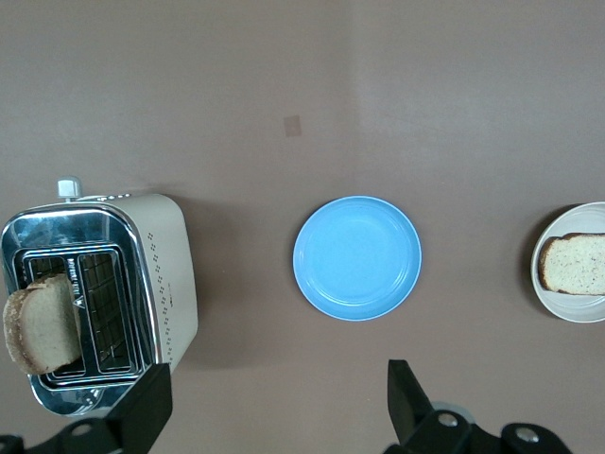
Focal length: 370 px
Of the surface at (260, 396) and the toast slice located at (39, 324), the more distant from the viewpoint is the surface at (260, 396).
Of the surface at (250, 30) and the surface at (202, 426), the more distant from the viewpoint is the surface at (202, 426).
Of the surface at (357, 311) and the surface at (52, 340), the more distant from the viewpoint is the surface at (357, 311).
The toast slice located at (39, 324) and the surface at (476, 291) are 24 inches apart.
